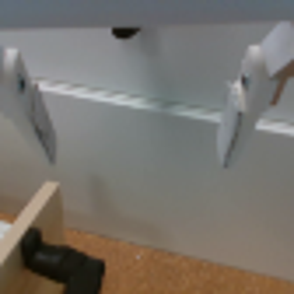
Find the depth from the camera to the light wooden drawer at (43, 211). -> 372 mm, roughly.
